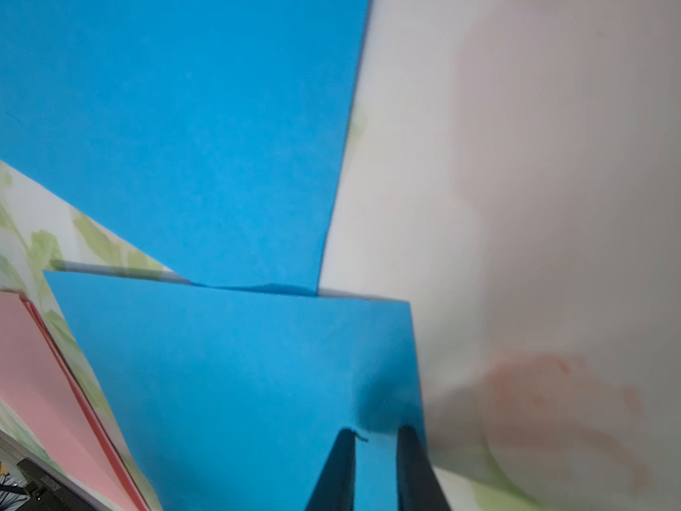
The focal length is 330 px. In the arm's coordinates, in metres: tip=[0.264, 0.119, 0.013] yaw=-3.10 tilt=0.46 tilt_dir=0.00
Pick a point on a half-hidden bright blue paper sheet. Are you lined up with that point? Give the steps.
Half-hidden bright blue paper sheet: at (237, 377)
Where the gripper would land: (383, 429)
Offset right in the picture ≈ -0.059 m
Offset up in the picture ≈ -0.007 m (measured parallel to the ground, though from here the point appears above the landing spot)
Picture right, in the arm's axes = (cos(yaw), sin(yaw)) = (cos(-3.10), sin(-3.10)) = (-0.999, -0.042)
Picture up, in the arm's axes = (-sin(yaw), cos(yaw)) = (0.042, -0.999)
Move = offset right × picture right + offset up × picture up = -0.059 × (-0.999, -0.042) + (-0.007) × (0.042, -0.999) = (0.059, 0.009) m
Target = tip + move = (0.264, 0.119) + (0.059, 0.009) = (0.323, 0.128) m
Distance to move = √(0.059² + 0.009²) = 0.060 m
Lined up (within 0.02 m)? 0.060 ≥ 0.02, so no
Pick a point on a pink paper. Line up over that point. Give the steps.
Pink paper: at (0, 324)
Where the gripper would land: (383, 429)
Offset right in the picture ≈ -0.300 m
Offset up in the picture ≈ -0.061 m (measured parallel to the ground, though from here the point appears above the landing spot)
Picture right, in the arm's axes = (cos(yaw), sin(yaw)) = (cos(-3.10), sin(-3.10)) = (-0.999, -0.042)
Picture up, in the arm's axes = (-sin(yaw), cos(yaw)) = (0.042, -0.999)
Move = offset right × picture right + offset up × picture up = -0.300 × (-0.999, -0.042) + (-0.061) × (0.042, -0.999) = (0.297, 0.074) m
Target = tip + move = (0.264, 0.119) + (0.297, 0.074) = (0.561, 0.193) m
Distance to move = √(0.297² + 0.074²) = 0.306 m
Already lined up (within 0.02 m)? 0.306 ≥ 0.02, so no
